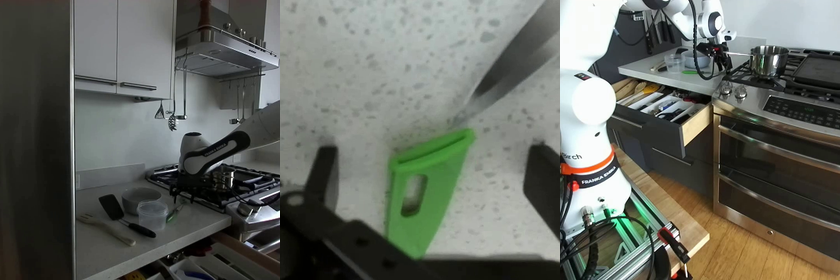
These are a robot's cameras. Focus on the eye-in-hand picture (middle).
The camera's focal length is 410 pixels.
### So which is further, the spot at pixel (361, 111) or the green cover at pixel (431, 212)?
The green cover at pixel (431, 212)

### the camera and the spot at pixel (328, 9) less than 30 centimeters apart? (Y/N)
Y

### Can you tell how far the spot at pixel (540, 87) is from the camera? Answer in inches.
5.9 inches

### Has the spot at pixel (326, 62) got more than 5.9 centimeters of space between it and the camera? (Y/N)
Y

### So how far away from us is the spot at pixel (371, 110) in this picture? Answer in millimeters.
145 millimeters

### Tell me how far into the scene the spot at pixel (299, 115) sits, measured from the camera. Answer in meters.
0.142 meters

